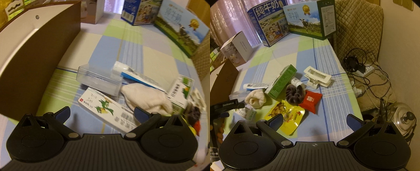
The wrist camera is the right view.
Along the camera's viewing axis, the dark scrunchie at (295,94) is 9.9 in out.
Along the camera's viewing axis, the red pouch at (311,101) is 9.6 in out.
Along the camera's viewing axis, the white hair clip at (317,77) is 11.0 in out.
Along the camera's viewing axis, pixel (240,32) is 15.1 in out.
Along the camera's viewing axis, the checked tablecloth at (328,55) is 14.3 in out.
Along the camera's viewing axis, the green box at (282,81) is 10.8 in out.
